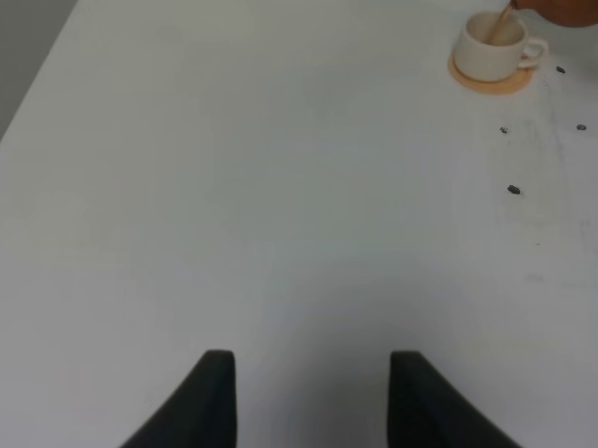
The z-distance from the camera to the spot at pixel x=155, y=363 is 14.4 in.
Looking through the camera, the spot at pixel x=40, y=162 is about 18.3 in away.
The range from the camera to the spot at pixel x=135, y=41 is 21.8 in.
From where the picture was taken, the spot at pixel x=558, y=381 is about 14.0 in away.
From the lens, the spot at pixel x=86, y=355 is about 14.5 in away.
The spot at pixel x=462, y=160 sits 18.2 in from the camera.
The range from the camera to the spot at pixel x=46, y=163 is 18.3 in.
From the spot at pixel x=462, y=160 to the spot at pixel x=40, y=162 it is 13.1 in.
